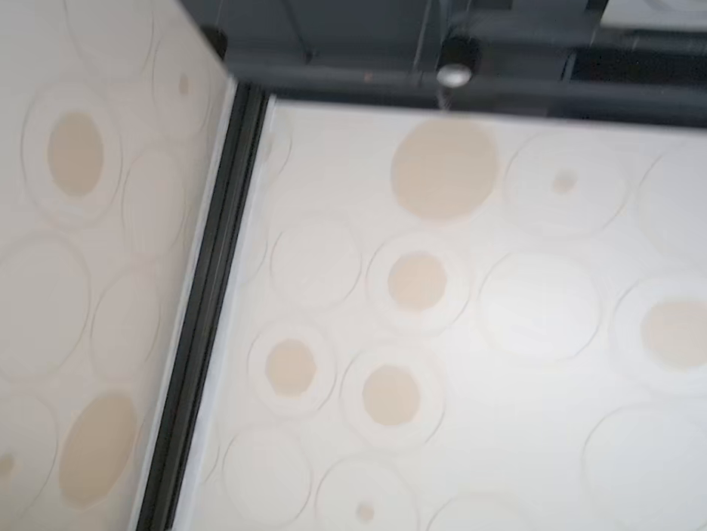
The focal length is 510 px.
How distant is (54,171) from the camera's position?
345 millimetres

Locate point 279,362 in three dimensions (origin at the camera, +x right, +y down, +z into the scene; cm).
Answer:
(-8.5, 10.1, 54.7)

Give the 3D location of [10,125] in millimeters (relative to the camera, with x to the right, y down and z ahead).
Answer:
(-223, -85, 307)

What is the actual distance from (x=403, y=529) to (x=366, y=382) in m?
0.138

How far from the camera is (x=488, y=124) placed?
555 mm

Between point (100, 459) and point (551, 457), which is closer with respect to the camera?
point (100, 459)

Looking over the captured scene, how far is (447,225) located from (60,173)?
0.362m

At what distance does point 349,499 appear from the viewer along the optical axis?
0.505 metres

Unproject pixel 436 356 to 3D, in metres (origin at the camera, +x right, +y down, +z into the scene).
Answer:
(0.078, 0.087, 0.518)

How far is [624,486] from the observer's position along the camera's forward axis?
46.7cm

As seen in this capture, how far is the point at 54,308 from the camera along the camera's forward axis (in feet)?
1.181

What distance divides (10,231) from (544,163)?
1.546 ft

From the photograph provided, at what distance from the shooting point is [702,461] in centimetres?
46.2

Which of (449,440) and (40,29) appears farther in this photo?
(449,440)

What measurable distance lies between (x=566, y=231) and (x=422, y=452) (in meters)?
0.239

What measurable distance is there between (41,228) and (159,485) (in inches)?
12.11

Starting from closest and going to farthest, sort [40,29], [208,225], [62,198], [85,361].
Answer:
[40,29], [62,198], [85,361], [208,225]

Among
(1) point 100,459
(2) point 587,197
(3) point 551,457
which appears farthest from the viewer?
(2) point 587,197

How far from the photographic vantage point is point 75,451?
402 millimetres

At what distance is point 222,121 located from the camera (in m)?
0.574

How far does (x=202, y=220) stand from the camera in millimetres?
559

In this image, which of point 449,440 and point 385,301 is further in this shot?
point 385,301

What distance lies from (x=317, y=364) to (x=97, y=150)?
29.1 centimetres
